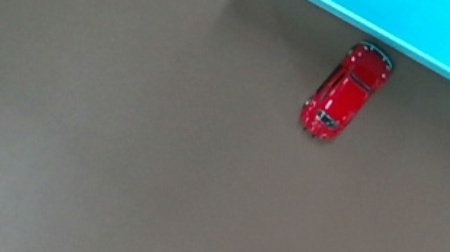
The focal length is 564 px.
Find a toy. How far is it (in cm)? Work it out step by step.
Pixel: (344, 93)
Endpoints: (309, 134), (382, 50)
Size in the image = √((382 − 309)² + (134 − 50)²) = 111 px
True size ≈ 10.6 cm
Depth = focal length × true size ÷ size in the image = 564 × 10.6 ÷ 111 = 53.9 cm
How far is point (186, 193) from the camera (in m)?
0.56
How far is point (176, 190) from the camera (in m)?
0.56
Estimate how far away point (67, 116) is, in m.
0.54
